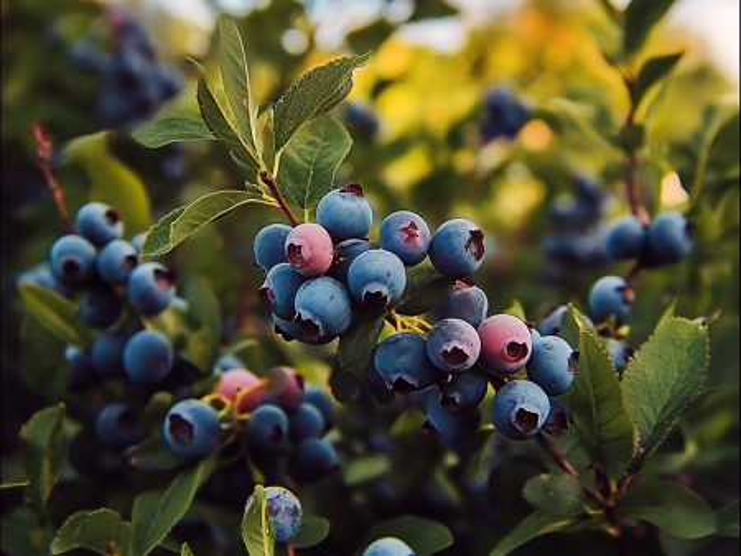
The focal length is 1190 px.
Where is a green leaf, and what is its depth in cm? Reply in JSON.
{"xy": [664, 380], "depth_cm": 27.0}
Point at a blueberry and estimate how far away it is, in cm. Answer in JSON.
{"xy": [405, 362], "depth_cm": 25.7}
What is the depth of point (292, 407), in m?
0.322
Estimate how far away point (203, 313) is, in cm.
36.0
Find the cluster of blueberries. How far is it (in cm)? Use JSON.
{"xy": [353, 264], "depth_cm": 25.6}
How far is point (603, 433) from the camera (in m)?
0.272
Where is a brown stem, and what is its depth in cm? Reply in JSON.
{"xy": [48, 175], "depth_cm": 34.7}
